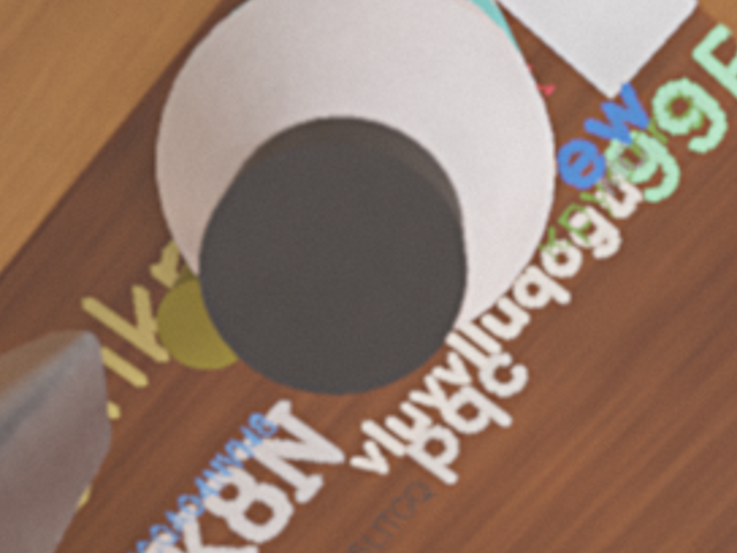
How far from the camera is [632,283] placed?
25.3cm

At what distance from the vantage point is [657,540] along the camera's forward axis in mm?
280

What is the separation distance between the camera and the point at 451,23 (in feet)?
0.463

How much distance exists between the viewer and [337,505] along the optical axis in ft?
0.918

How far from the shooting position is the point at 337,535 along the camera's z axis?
283mm

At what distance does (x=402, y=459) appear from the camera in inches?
10.78

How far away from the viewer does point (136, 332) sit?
0.264 meters

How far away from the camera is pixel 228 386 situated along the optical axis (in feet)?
0.881

